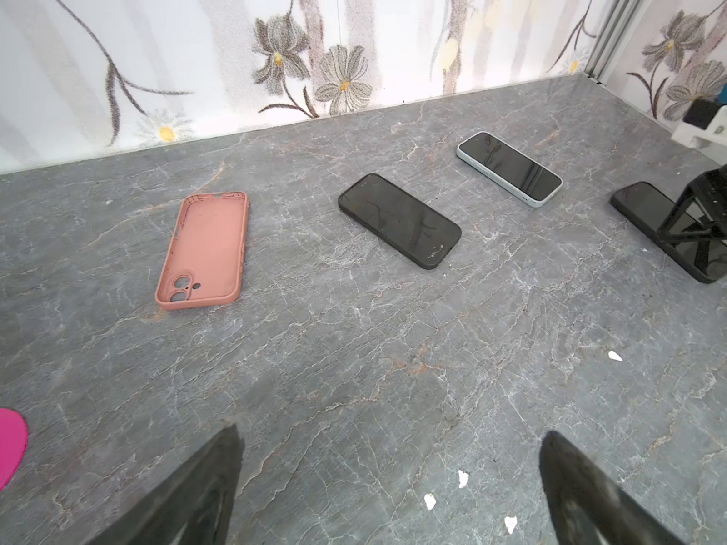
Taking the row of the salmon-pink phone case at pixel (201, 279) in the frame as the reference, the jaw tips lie below it.
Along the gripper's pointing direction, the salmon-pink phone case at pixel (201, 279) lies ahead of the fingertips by 0.219 metres.
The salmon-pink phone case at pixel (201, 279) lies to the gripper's left.
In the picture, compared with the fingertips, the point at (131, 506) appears lower.
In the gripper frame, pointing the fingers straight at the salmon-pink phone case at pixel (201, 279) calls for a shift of 0.195 metres to the left and 0.063 metres down.
